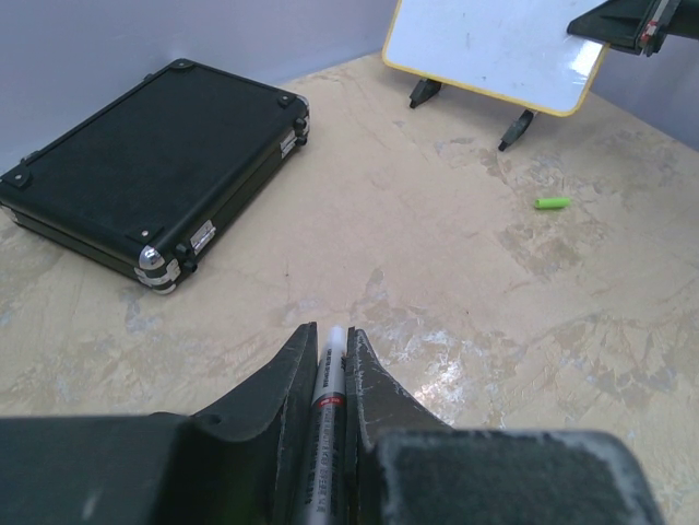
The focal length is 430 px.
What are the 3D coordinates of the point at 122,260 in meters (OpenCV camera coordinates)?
(-0.219, -0.005, 0.395)

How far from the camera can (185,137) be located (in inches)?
18.66

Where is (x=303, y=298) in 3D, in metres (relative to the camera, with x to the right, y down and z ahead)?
(-0.054, 0.032, 0.430)

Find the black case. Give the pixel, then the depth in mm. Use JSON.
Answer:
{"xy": [153, 163], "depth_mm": 445}

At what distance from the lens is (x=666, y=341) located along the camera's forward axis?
42.8 cm

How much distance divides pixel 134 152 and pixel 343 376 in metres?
0.435

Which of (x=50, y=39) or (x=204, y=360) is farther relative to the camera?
(x=50, y=39)

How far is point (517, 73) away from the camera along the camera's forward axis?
559mm

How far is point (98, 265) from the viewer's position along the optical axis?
1.433 ft

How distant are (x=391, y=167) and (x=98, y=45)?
1.261ft

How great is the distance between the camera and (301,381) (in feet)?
0.339

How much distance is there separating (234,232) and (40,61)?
296 millimetres

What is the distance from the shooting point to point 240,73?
2.114 feet

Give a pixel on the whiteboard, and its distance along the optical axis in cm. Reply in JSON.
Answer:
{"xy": [493, 45], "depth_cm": 56.9}

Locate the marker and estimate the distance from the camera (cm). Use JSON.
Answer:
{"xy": [329, 376], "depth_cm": 12.1}

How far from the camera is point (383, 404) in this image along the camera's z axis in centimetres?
8.1

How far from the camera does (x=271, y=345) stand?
0.397m

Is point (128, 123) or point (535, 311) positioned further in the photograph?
point (128, 123)

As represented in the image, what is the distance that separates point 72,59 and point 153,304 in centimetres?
32.4
